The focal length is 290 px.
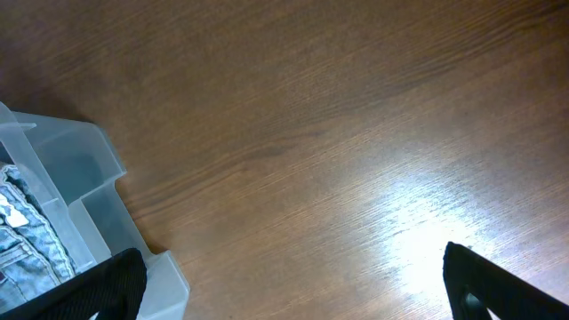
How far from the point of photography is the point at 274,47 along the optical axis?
31.6cm

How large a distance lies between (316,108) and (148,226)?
23.8 cm

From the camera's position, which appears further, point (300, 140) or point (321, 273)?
point (321, 273)

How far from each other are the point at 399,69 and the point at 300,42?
0.383 feet

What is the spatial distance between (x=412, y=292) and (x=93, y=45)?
1.554 feet

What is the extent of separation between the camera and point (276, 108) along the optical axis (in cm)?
32.5

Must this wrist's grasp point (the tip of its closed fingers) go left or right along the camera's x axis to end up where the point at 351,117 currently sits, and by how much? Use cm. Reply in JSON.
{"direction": "right", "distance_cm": 8.0}

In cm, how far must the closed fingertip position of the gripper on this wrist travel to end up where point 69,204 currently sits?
19.2

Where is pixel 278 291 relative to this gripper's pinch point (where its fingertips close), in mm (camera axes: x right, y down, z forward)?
(-4, 128, 260)

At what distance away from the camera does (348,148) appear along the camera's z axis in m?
0.334

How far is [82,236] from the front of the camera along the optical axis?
20.5 cm

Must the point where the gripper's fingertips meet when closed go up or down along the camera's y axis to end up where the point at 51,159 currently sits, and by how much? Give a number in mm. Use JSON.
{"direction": "up", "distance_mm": 34}

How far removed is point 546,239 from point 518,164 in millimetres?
107

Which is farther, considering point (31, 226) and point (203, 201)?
point (203, 201)

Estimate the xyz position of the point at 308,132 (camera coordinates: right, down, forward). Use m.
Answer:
(0.030, -0.031, 0.330)

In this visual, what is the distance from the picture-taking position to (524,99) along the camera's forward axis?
334mm

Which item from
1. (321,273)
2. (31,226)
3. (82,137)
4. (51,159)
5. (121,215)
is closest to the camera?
(51,159)

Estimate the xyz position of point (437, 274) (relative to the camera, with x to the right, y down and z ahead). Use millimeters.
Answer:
(196, 145, 360)

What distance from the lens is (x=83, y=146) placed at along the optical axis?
0.299 metres

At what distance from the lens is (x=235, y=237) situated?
34.4 centimetres

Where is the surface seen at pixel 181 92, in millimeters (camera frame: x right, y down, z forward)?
(-111, -73, 319)

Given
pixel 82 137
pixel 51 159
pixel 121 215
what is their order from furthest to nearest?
pixel 121 215
pixel 82 137
pixel 51 159

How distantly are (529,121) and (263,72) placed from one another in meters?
0.318

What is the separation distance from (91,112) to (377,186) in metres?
0.337

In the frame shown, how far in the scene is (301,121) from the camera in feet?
1.077

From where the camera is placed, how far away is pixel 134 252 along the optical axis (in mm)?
89
